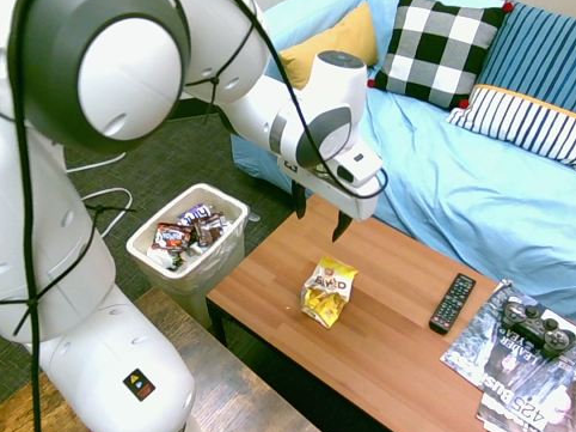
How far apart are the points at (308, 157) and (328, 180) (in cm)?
16.6
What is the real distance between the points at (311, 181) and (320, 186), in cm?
2.2
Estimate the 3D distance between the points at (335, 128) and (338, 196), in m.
0.182
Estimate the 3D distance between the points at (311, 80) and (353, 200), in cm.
21.7
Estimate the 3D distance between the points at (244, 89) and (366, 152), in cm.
34.2
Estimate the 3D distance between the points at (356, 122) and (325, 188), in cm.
14.0
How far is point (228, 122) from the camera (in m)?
0.677
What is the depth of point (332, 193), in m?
0.791
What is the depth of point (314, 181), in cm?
81.0
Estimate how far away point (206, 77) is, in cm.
41.5
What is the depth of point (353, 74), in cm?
63.5
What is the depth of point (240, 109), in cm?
65.1
